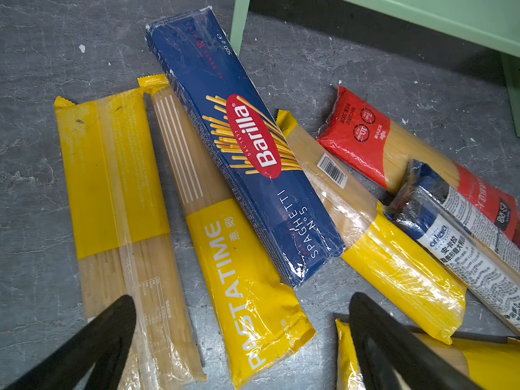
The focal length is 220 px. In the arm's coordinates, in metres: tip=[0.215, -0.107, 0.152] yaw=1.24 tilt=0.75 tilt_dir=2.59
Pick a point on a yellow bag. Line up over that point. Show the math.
Yellow bag: at (236, 270)
Going straight down, the gripper lands at: (217, 277)
Gap right in the picture ≈ 0.017 m
Gap up in the picture ≈ 0.005 m
Picture right, in the arm's axes = (cos(yaw), sin(yaw)) = (cos(1.24), sin(1.24)) = (0.325, 0.946)
Picture up, in the arm's axes = (-sin(yaw), cos(yaw)) = (-0.946, 0.325)
Move = gap right × picture right + gap up × picture up = 0.017 × (0.325, 0.946) + 0.005 × (-0.946, 0.325) = (0.001, 0.018) m
Goal = tip + move = (0.215, -0.107) + (0.001, 0.018) = (0.216, -0.089) m
Distance to move = √(0.001² + 0.018²) = 0.018 m
Already lined up (within 0.02 m)? 0.018 < 0.02, so yes
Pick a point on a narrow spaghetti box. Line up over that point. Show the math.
Narrow spaghetti box: at (249, 151)
Going straight down, the gripper lands at: (217, 277)
Gap right in the picture ≈ 0.025 m
Gap up in the picture ≈ 0.106 m
Picture right, in the arm's axes = (cos(yaw), sin(yaw)) = (cos(1.24), sin(1.24)) = (0.325, 0.946)
Picture up, in the arm's axes = (-sin(yaw), cos(yaw)) = (-0.946, 0.325)
Move = gap right × picture right + gap up × picture up = 0.025 × (0.325, 0.946) + 0.106 × (-0.946, 0.325) = (-0.092, 0.058) m
Goal = tip + move = (0.215, -0.107) + (-0.092, 0.058) = (0.123, -0.049) m
Distance to move = √((-0.092)² + 0.058²) = 0.109 m
Already lined up (within 0.02 m)? 0.109 ≥ 0.02, so no
